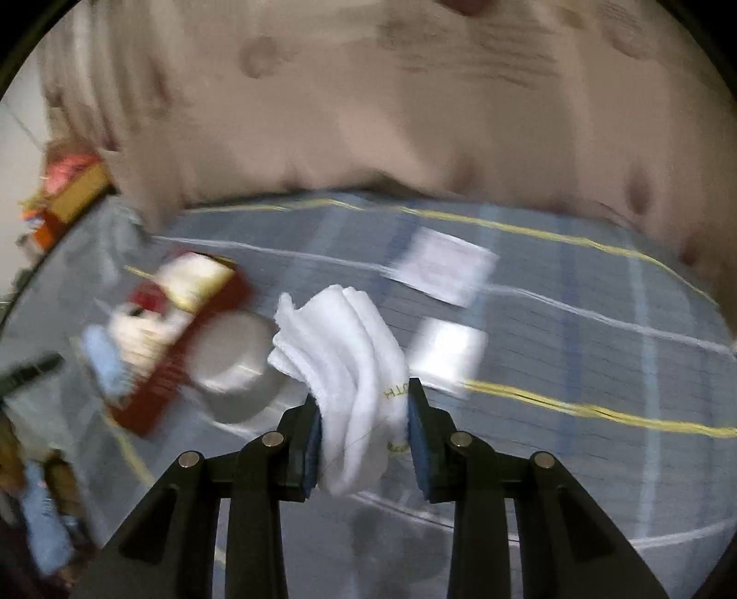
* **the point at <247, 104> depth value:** 345 mm
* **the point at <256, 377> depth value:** 216 mm
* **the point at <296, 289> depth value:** 328 mm
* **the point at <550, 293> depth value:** 255 mm
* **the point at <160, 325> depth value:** 261 mm
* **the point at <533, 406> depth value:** 190 mm
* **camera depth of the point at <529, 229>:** 312 mm
